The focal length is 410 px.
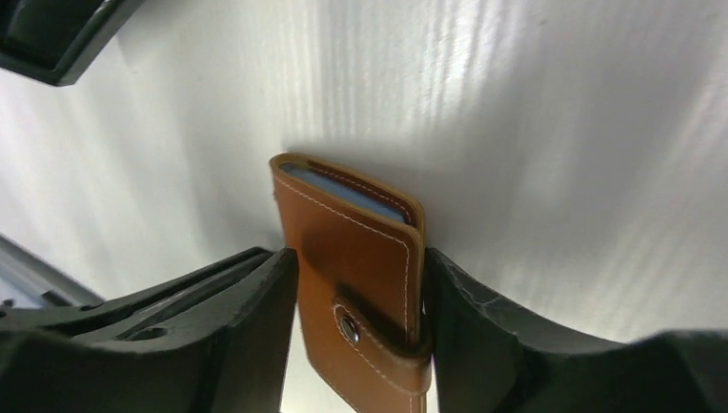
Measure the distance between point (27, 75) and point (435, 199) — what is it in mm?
172

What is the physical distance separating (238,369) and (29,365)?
51 millimetres

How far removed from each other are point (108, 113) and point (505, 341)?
0.24m

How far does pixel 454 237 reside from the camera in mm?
141

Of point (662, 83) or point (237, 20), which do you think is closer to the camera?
point (662, 83)

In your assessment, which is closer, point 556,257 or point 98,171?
point 556,257

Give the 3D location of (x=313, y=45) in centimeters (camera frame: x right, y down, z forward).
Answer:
(-1.7, -5.4, 13.7)

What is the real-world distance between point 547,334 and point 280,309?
77mm

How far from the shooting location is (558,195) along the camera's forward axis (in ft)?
0.38

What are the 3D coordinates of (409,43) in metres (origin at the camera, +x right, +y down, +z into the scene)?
(0.013, -0.047, 0.120)

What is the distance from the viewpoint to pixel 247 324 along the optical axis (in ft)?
0.29

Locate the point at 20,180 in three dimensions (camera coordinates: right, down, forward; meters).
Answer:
(-0.296, -0.022, 0.351)

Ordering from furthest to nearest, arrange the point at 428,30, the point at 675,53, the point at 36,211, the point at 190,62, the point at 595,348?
1. the point at 36,211
2. the point at 190,62
3. the point at 428,30
4. the point at 675,53
5. the point at 595,348

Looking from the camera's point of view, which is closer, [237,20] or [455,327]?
[455,327]

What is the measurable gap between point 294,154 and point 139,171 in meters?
0.13

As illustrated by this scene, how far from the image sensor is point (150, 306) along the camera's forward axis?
0.558 ft

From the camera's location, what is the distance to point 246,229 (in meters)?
0.20

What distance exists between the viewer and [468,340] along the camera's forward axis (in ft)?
0.30

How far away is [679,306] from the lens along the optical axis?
0.369 feet

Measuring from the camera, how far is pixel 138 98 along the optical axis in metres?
0.20

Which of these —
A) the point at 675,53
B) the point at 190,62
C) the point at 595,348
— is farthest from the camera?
the point at 190,62

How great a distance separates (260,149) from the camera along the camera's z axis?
0.568 feet

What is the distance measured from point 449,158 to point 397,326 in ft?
0.18
